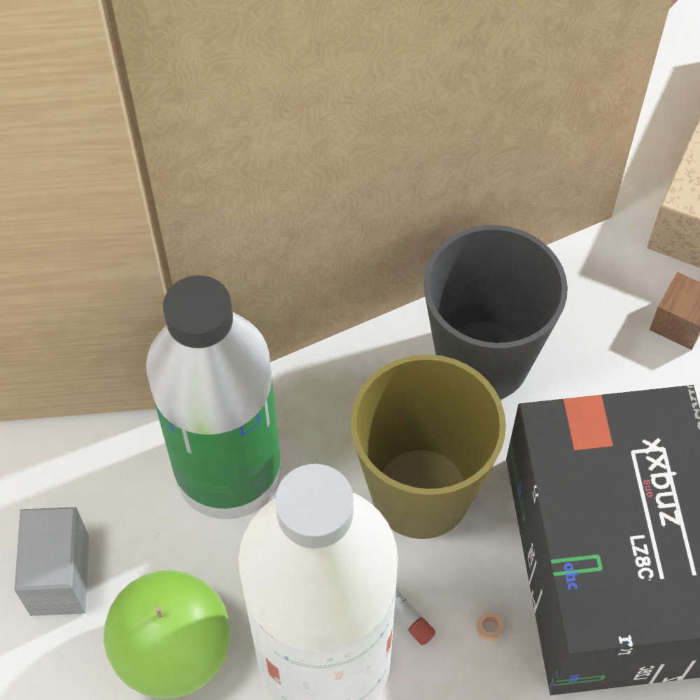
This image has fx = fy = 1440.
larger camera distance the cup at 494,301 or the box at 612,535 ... the cup
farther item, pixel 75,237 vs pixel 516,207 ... pixel 516,207
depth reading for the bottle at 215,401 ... 26.0 inches
